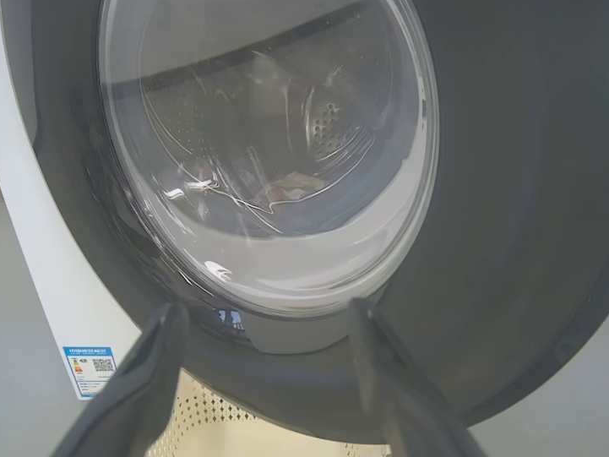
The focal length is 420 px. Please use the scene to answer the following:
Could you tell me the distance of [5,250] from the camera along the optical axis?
868mm

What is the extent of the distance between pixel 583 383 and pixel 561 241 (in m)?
0.66

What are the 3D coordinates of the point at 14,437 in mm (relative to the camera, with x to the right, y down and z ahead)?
(-405, 293, 539)

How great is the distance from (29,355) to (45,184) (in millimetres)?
396

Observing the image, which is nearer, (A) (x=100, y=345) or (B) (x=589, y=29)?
(B) (x=589, y=29)

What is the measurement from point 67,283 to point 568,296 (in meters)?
0.50

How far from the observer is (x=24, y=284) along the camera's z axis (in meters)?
0.79

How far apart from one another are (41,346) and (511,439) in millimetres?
749

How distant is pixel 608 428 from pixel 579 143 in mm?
646

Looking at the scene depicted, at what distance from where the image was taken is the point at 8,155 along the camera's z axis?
40.6cm

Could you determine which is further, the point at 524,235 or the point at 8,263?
the point at 8,263

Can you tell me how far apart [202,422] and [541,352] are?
490mm

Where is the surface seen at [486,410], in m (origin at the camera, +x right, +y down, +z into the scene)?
(0.103, 0.104, 0.238)

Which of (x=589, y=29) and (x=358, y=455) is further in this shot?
(x=358, y=455)

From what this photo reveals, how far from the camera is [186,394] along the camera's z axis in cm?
54.6

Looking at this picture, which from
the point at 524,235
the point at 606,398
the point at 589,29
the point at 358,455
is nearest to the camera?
the point at 589,29

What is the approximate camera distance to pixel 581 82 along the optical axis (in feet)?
0.54

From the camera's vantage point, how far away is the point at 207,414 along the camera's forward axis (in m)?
0.57

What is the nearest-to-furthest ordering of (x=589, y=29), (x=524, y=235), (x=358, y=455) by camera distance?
1. (x=589, y=29)
2. (x=524, y=235)
3. (x=358, y=455)

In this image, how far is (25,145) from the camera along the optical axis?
0.40 metres

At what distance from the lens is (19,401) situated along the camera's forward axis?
1.932 ft

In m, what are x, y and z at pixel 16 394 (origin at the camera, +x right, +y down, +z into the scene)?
(-0.444, 0.258, 0.599)

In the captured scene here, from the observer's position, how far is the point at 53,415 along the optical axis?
57.7cm
